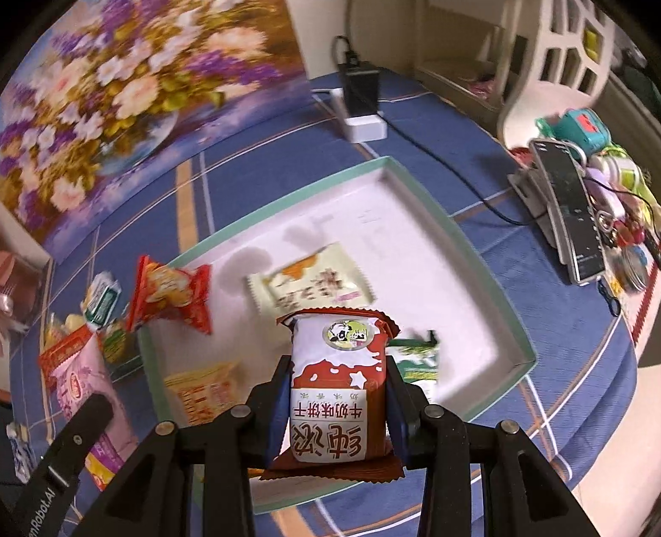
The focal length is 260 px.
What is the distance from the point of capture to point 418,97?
1.134 ft

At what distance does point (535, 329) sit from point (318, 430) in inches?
8.43

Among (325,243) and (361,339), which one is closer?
(361,339)

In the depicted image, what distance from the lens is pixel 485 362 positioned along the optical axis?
0.570ft

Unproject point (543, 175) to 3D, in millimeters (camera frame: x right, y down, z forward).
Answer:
(230, -110, 200)

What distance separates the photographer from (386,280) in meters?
0.215

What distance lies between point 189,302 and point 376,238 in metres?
0.173

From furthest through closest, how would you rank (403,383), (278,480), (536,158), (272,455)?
(536,158), (278,480), (403,383), (272,455)

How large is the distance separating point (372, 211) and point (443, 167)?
0.372ft

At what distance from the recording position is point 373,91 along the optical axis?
0.247m

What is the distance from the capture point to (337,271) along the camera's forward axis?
0.201m

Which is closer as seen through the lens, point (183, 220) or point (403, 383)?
point (403, 383)

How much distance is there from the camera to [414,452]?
58mm

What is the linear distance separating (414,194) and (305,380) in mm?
200

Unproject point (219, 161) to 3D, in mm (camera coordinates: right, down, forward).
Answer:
(-156, -156, 325)

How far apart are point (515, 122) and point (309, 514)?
0.527 m

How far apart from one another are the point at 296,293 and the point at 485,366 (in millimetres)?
164

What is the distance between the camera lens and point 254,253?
9.57 inches

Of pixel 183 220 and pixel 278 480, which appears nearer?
pixel 278 480

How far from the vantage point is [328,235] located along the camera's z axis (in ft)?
0.791

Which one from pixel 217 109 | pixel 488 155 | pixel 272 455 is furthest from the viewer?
pixel 217 109

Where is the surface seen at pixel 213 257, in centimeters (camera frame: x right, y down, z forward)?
(-11.7, -1.3, 24.2)

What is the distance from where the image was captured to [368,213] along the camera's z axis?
0.247m
